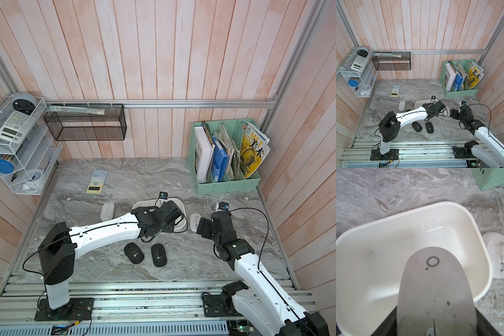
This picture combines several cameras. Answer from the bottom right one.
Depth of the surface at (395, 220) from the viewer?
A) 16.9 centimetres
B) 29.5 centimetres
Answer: A
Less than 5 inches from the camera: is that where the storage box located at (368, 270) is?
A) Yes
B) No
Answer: B
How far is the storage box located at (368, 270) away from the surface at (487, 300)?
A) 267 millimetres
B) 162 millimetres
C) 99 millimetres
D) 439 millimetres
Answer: A
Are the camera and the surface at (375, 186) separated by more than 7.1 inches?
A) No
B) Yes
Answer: B
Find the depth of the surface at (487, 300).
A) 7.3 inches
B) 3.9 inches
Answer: A
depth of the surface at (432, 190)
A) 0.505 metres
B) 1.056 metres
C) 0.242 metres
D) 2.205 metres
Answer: C
